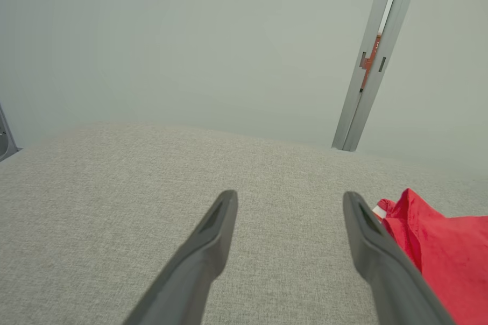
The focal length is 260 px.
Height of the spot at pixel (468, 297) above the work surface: 2.7 cm
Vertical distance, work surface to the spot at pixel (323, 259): 0.0 cm
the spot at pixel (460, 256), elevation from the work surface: 3.8 cm
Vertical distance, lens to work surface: 18.4 cm
